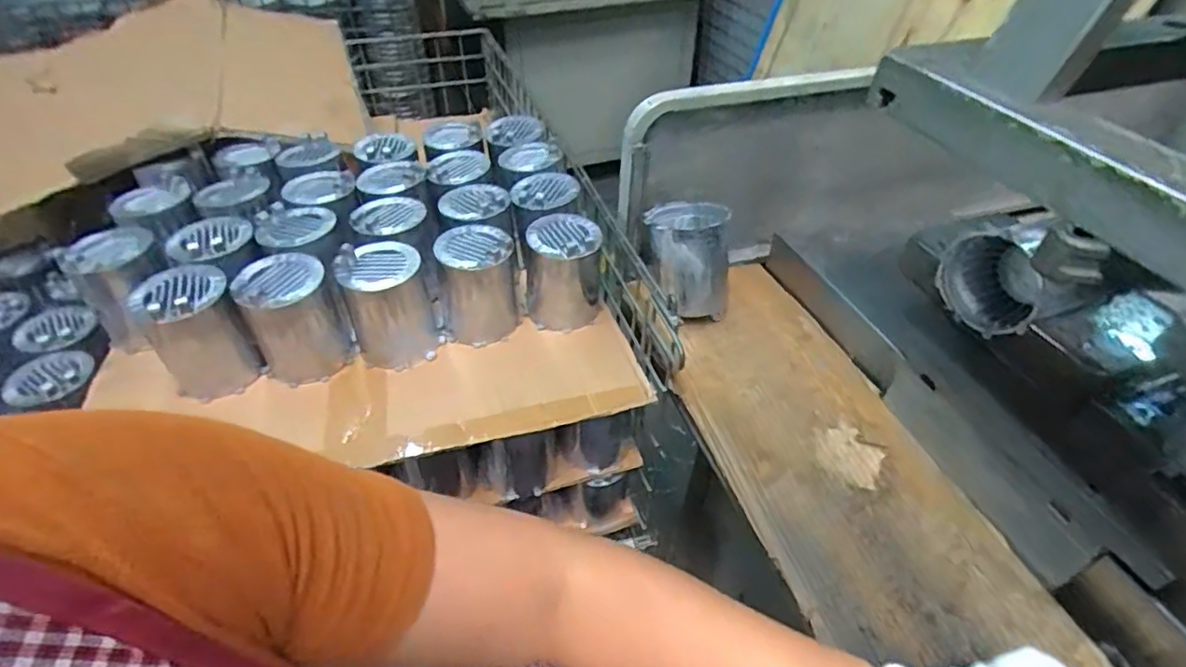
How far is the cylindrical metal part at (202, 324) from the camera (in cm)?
62.1
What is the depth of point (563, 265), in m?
0.687
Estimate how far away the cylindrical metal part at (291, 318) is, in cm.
64.7
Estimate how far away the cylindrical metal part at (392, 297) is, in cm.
66.5
